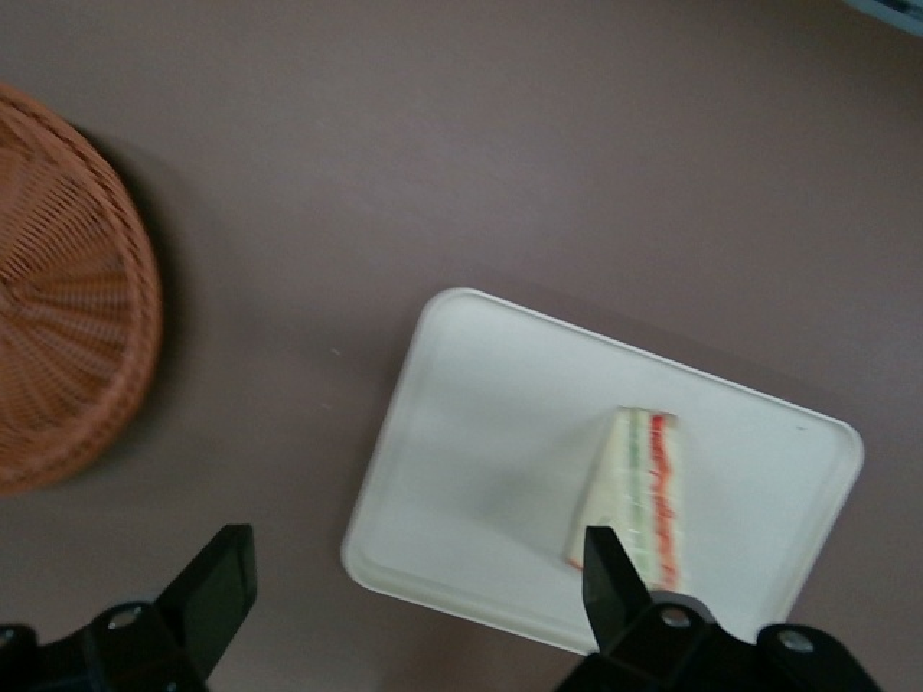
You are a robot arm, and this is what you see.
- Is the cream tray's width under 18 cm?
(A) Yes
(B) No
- (B)
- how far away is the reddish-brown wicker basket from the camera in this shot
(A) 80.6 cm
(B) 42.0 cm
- (B)
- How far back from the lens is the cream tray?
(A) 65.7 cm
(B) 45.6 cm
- (B)
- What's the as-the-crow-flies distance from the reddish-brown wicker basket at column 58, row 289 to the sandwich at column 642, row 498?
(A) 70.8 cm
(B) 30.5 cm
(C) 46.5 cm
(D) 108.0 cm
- (C)
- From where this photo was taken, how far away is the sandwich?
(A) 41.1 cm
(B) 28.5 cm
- (A)
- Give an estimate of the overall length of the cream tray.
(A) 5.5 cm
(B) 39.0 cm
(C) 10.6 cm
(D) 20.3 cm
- (B)
